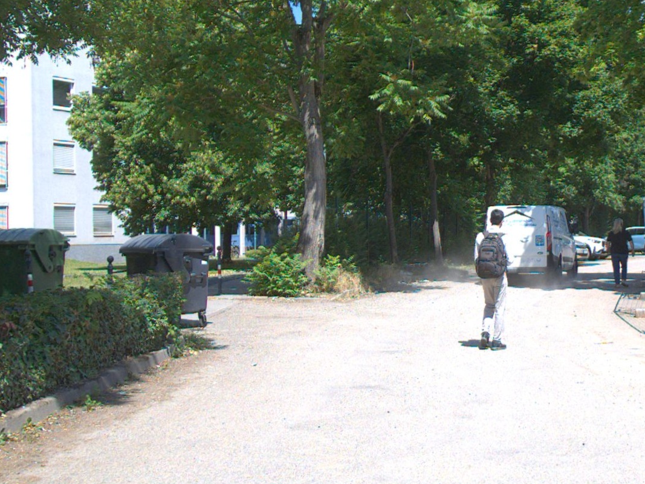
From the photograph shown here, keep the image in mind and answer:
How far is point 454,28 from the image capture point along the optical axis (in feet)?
76.3

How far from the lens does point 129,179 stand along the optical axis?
35491 millimetres

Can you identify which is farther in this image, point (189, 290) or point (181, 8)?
point (189, 290)

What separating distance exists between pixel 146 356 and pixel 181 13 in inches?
150

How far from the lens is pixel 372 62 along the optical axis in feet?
74.1

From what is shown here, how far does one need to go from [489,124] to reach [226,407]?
2753 centimetres

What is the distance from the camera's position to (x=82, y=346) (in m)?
9.15

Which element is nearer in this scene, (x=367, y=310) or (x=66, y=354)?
(x=66, y=354)

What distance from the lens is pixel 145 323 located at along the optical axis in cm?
1115

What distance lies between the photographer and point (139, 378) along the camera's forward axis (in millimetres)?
10321

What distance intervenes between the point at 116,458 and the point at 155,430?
98 cm

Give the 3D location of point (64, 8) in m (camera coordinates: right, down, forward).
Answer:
(-2.46, -2.14, 9.68)

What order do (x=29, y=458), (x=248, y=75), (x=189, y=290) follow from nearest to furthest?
(x=29, y=458), (x=189, y=290), (x=248, y=75)

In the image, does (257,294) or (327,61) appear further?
(327,61)

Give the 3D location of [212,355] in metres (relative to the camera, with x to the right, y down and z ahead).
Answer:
(-1.34, 1.33, 12.25)

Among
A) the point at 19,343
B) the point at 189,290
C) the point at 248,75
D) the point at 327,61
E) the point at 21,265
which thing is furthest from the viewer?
the point at 327,61

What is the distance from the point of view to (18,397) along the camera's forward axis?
7.83 metres

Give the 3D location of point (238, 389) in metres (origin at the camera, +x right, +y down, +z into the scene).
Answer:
(-0.82, 1.38, 9.76)

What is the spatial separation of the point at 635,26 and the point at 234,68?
8723mm

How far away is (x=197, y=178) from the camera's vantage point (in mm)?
35975

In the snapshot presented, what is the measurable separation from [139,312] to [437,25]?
12.3 meters

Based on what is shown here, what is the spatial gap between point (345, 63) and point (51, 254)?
381 inches

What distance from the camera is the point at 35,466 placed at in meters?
6.57
